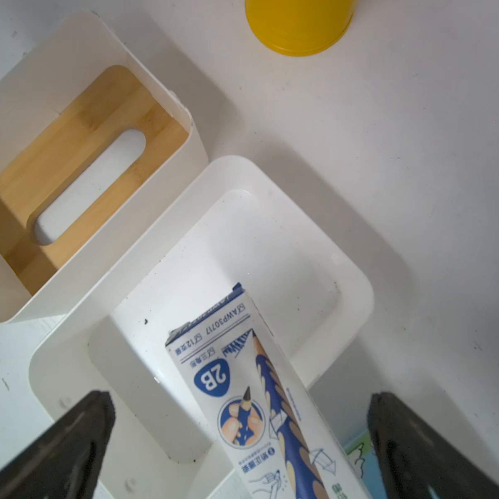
> Align with the yellow pencil cup at pixel <297, 26>: left or right?
right
> How far forward of the tool tip is the yellow pencil cup at pixel <297, 26>, along the tool axis (mm)?
190mm
